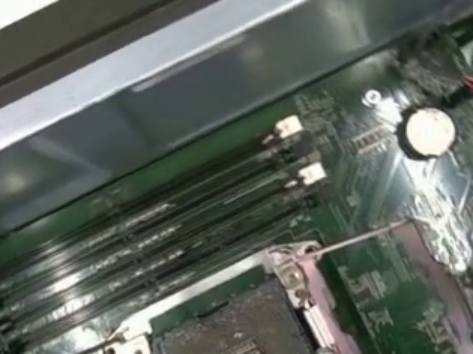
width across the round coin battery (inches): 1.0
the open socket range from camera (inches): 9.7
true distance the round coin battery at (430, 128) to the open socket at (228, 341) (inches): 4.8
